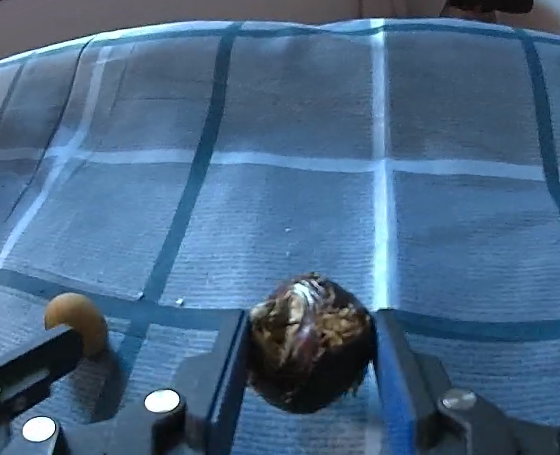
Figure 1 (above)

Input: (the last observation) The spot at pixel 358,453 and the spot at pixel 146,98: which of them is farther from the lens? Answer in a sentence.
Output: The spot at pixel 146,98, it's more distant.
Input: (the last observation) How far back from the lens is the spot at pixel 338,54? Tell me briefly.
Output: About 251mm from the camera.
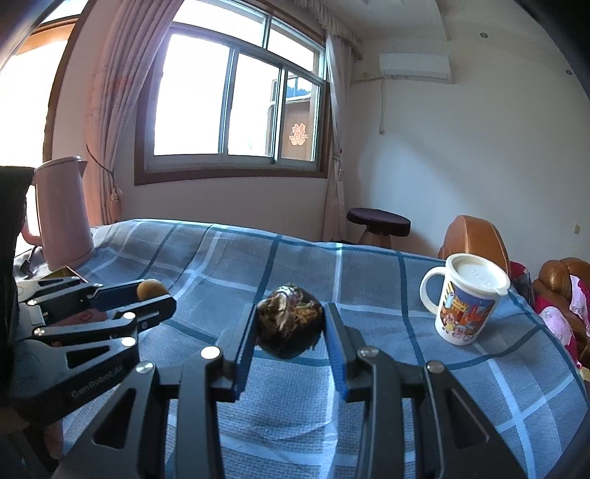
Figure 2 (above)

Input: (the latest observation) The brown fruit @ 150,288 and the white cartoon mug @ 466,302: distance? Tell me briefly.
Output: 314mm
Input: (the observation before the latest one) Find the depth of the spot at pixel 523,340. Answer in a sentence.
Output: That's 143mm.
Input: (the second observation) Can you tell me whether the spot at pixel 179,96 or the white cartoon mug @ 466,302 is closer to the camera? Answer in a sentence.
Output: The white cartoon mug @ 466,302 is in front.
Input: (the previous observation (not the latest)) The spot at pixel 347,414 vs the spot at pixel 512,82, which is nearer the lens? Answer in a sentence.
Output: The spot at pixel 347,414 sits closer.
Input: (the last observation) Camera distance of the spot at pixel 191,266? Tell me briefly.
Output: 341mm or so.
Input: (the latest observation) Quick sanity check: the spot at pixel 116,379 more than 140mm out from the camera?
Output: no
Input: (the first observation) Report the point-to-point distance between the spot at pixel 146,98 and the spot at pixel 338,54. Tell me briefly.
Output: 133mm or so.
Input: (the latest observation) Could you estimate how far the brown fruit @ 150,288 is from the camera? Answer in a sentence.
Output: That's 148mm.
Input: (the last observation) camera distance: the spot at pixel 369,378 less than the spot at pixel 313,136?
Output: yes
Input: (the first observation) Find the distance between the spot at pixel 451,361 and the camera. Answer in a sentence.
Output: It's 140mm away.
